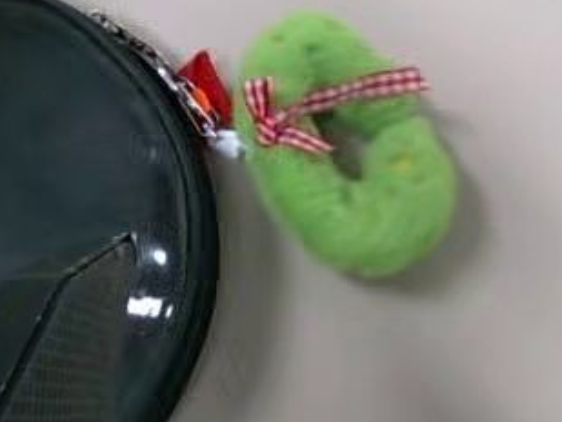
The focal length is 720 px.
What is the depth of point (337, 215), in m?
0.182
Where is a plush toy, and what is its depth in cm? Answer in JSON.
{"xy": [350, 164], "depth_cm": 20.0}
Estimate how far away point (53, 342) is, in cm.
7.4
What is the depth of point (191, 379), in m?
0.181
